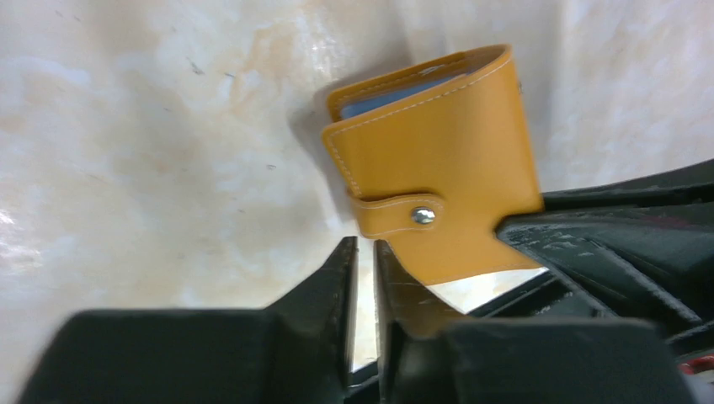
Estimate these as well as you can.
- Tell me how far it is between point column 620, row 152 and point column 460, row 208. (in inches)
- 7 inches.
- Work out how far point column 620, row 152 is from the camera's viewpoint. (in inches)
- 10 inches.
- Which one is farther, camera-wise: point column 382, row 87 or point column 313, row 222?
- Point column 313, row 222.
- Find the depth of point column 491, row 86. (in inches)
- 5 inches.
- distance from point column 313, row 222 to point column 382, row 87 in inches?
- 3 inches.
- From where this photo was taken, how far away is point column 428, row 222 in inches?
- 6 inches.
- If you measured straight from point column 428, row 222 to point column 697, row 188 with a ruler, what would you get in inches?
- 4 inches.
